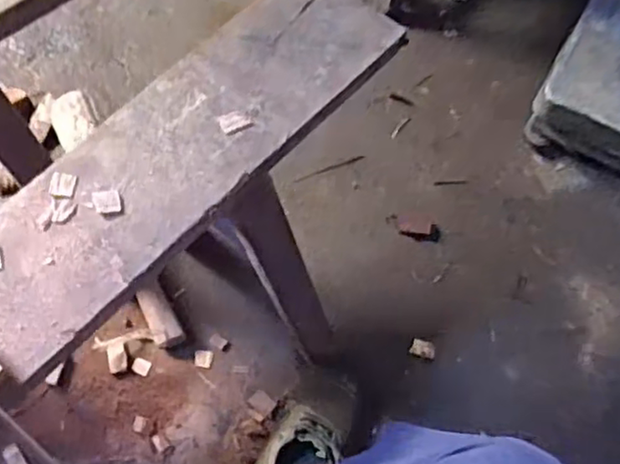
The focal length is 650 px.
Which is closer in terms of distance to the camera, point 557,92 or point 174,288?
point 174,288

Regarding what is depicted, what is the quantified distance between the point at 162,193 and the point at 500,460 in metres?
0.34

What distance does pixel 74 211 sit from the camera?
53.5cm

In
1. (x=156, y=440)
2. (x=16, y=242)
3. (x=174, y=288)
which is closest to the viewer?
(x=16, y=242)

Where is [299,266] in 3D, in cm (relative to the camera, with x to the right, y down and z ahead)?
(-1.5, 4.4, 79.5)

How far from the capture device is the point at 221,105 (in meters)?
0.61

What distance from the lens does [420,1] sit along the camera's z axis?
4.364ft

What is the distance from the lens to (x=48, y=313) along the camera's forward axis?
0.48 metres

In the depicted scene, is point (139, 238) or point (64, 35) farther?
point (64, 35)

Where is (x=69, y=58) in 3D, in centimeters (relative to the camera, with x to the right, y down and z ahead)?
(-44.9, -31.8, 122.8)

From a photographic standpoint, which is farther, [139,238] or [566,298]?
[566,298]

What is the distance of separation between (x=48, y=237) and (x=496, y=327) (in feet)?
2.53

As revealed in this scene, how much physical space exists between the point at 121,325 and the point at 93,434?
172mm

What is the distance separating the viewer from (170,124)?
0.59m

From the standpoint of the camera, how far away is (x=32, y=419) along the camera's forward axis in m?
0.86

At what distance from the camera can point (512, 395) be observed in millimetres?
1050

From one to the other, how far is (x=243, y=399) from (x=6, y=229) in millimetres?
515

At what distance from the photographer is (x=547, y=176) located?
123.8 centimetres

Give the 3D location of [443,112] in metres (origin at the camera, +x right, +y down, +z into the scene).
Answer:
(0.225, -0.200, 1.261)

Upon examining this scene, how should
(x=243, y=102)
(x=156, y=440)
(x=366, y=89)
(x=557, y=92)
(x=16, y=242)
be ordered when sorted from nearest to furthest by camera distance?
(x=16, y=242) < (x=243, y=102) < (x=156, y=440) < (x=557, y=92) < (x=366, y=89)

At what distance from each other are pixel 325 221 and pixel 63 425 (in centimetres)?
55.2

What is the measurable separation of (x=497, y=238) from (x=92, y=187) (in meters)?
0.73

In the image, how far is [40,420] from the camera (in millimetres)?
864
